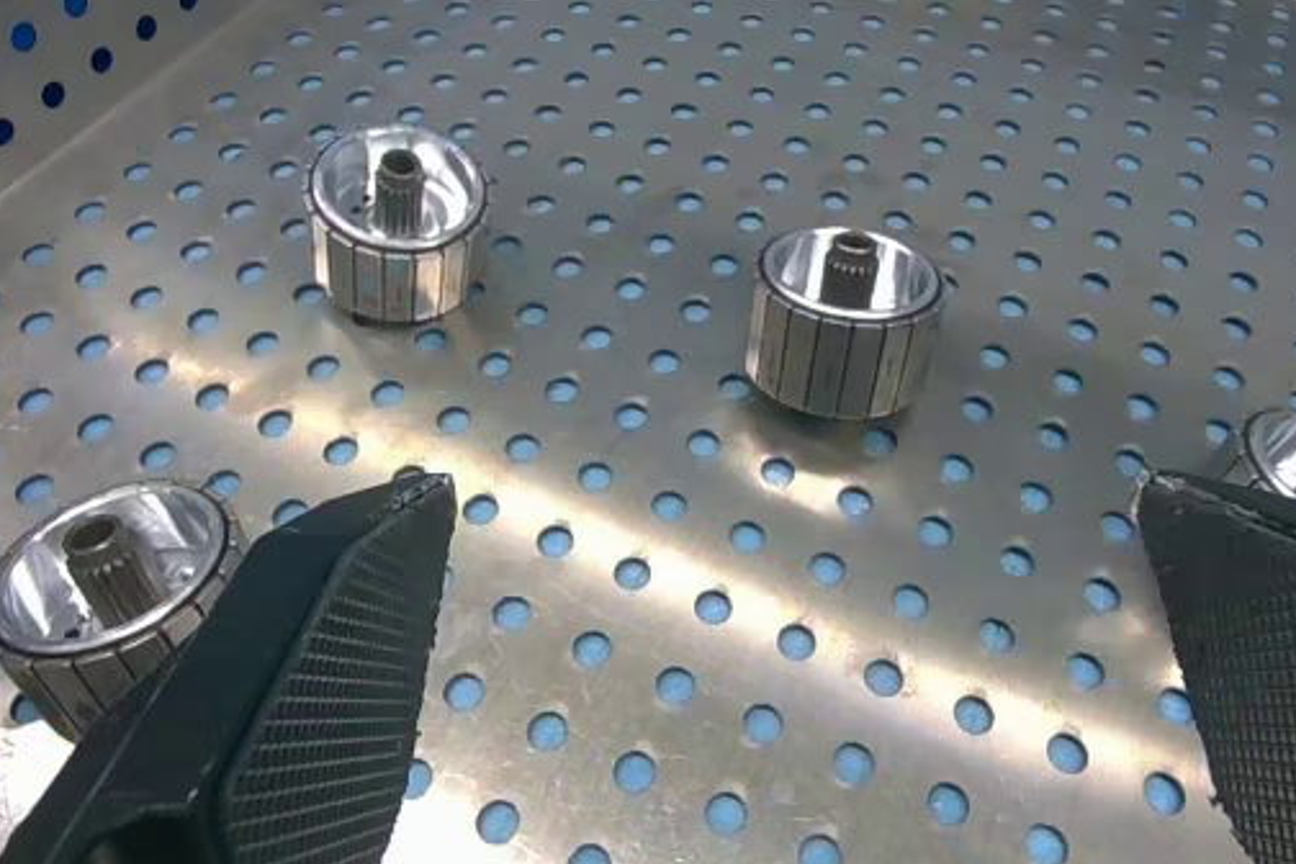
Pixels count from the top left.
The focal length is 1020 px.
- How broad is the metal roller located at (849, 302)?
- Probably around 3.5 cm.
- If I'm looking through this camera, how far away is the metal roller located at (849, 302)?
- About 20.2 cm.
